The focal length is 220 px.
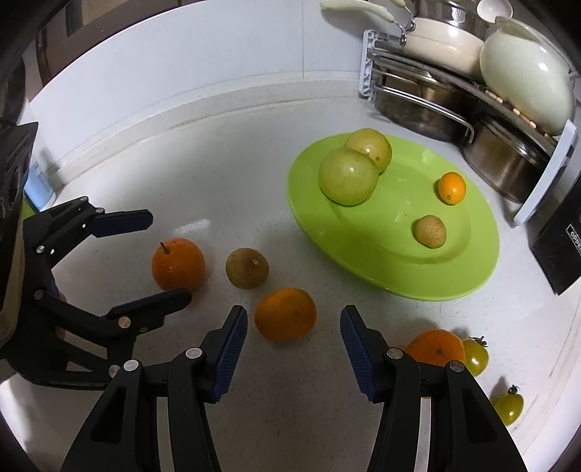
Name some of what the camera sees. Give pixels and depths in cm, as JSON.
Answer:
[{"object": "small orange kumquat", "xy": [451, 188], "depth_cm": 17.6}, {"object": "green plate", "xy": [465, 269], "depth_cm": 13.9}, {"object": "tan round fruit", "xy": [247, 268], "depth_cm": 13.7}, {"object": "small tan fruit", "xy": [430, 231], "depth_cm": 14.9}]

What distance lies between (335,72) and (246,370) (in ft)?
1.672

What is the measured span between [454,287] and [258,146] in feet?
0.863

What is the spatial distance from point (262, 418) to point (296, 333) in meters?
0.059

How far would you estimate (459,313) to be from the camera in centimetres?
13.4

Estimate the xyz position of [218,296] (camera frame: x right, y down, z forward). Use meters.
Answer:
(-0.053, 0.033, 0.151)

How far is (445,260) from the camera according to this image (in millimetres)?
149

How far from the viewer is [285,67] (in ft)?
1.062

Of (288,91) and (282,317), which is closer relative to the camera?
(282,317)

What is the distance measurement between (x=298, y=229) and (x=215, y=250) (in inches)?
2.76

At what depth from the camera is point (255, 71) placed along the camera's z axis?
315 mm

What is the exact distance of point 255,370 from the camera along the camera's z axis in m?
0.122

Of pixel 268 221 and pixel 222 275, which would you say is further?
pixel 268 221

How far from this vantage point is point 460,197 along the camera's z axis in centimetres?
17.5

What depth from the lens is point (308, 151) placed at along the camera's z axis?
0.714ft

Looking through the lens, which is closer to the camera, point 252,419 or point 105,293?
point 252,419

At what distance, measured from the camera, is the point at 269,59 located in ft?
0.990

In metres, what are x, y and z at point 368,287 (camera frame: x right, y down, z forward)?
(0.053, 0.027, 0.152)
